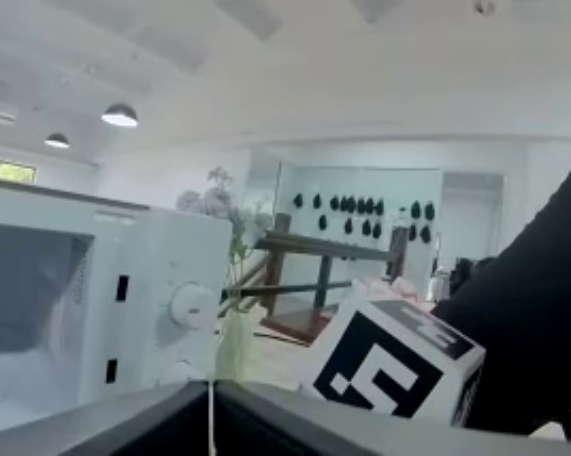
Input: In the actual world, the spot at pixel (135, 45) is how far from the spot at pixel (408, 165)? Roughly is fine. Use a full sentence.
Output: The actual distance between the spot at pixel (135, 45) and the spot at pixel (408, 165) is close to 418cm.
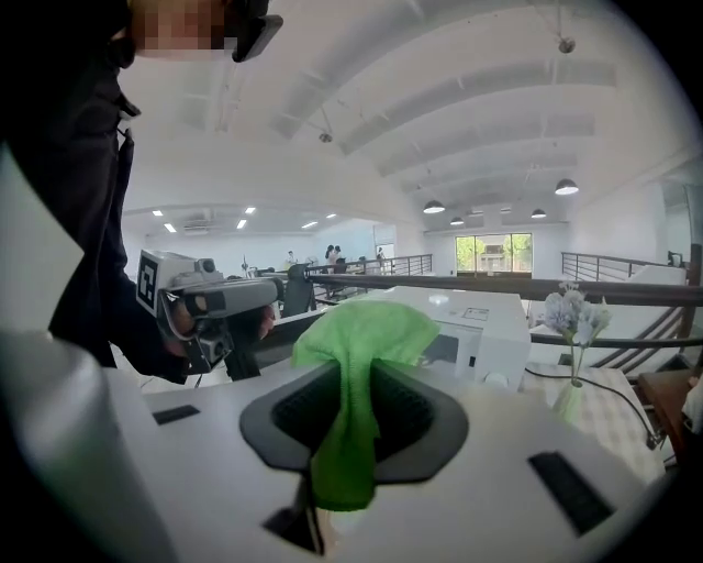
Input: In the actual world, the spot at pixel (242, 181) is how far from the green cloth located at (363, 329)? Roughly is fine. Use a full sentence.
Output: The actual distance between the spot at pixel (242, 181) and the green cloth located at (363, 329) is close to 322cm.
